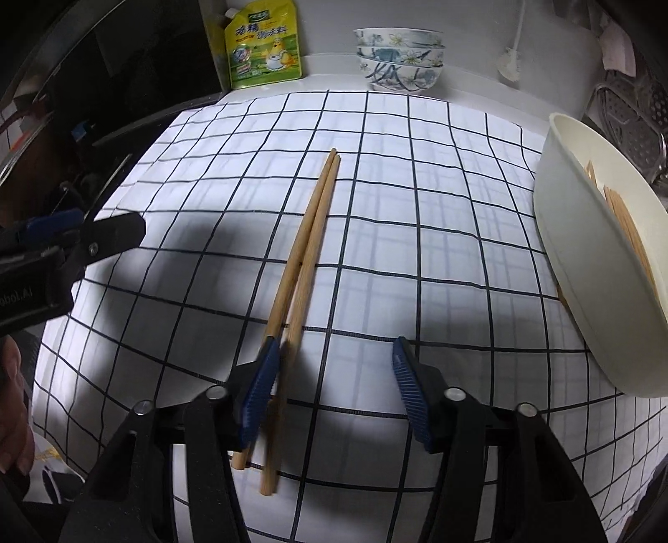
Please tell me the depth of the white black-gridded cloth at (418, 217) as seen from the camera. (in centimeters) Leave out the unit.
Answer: 16.8
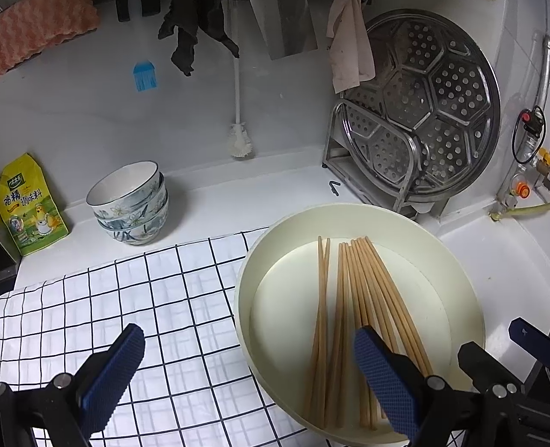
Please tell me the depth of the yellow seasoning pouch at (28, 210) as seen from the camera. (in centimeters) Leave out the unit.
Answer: 31.6
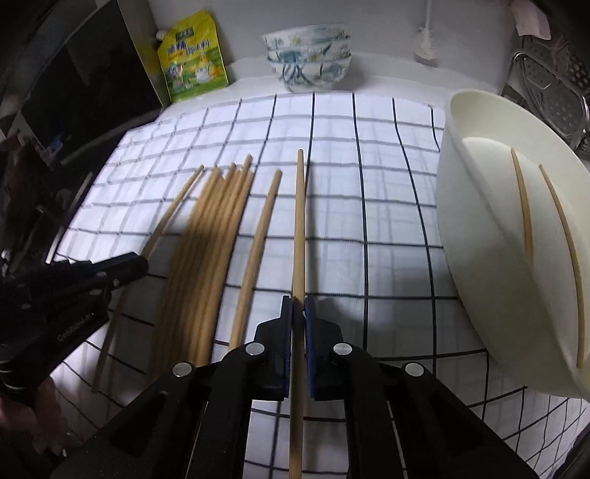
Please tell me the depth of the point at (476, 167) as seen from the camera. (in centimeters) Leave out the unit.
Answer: 7.8
